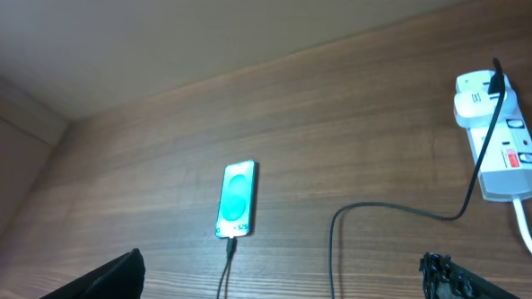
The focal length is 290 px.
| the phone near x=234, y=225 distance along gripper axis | 33.4 centimetres |
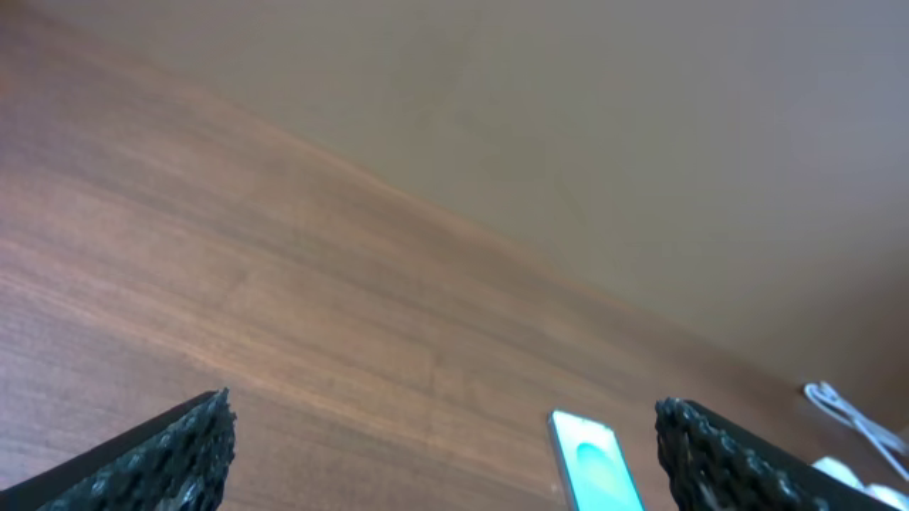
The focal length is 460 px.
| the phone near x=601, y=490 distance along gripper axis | 16.3 centimetres |
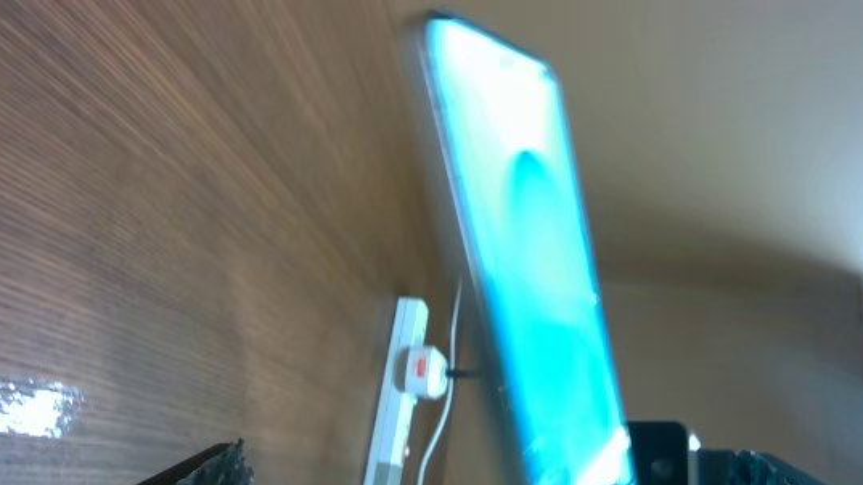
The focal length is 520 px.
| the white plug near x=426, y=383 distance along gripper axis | 35.3 centimetres |
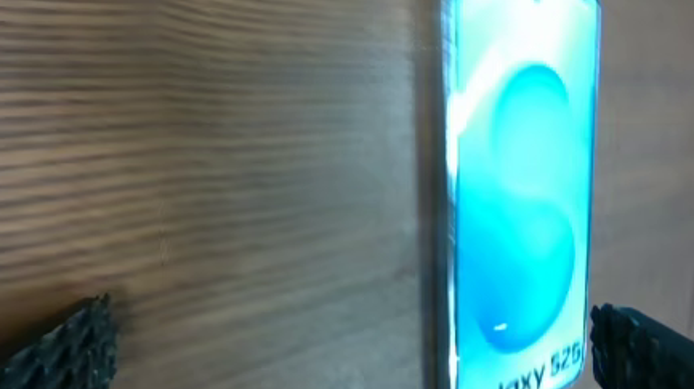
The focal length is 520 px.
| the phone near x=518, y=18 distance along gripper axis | 8.3 centimetres |
